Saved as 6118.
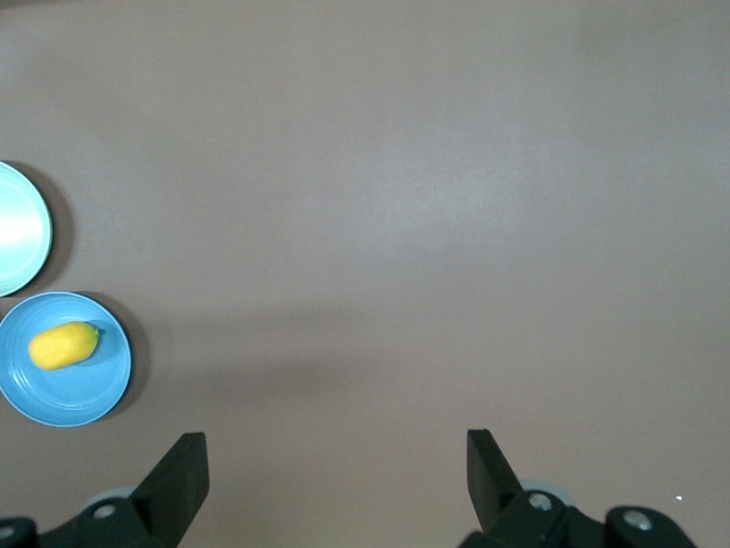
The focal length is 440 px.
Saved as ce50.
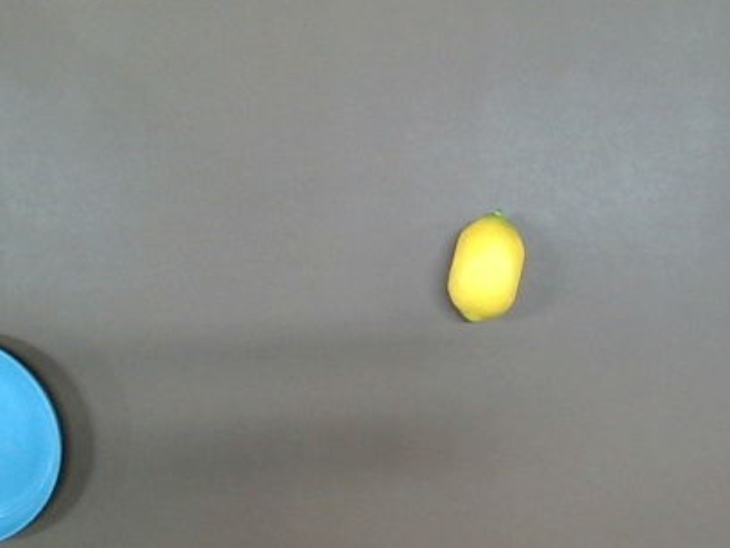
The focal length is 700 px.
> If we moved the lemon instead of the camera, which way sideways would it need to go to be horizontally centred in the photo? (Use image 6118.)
right
